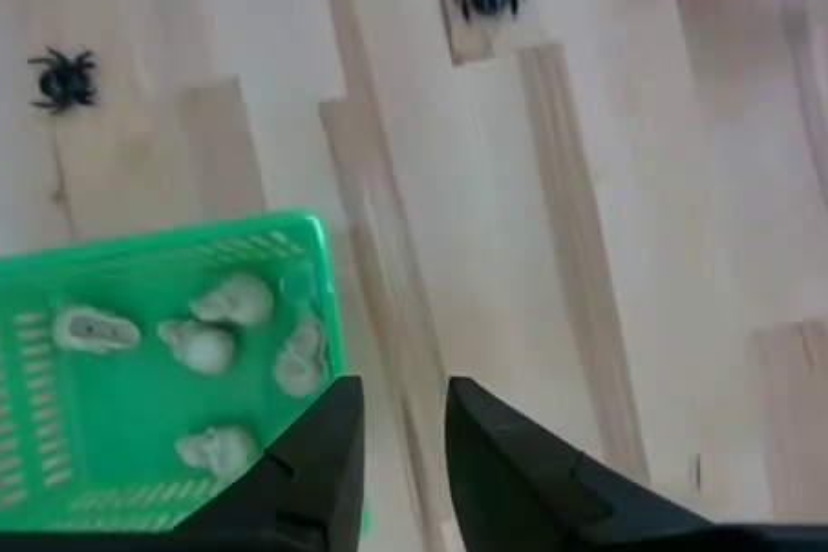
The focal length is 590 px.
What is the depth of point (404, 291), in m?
0.24
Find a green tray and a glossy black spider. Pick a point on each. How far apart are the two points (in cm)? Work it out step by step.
Green tray: at (64, 421), depth: about 26.2 cm
Glossy black spider: at (64, 79), depth: about 25.5 cm
Gap in the image plane: about 15.0 cm
Depth gap = 26.2 - 25.5 = 0.7 cm
Total distance = sqrt(gap in the image plane^2 + depth gap^2) = sqrt(15.0^2 + 0.7^2) = 15.0 cm
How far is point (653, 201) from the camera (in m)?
0.23
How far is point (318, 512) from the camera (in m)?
0.06
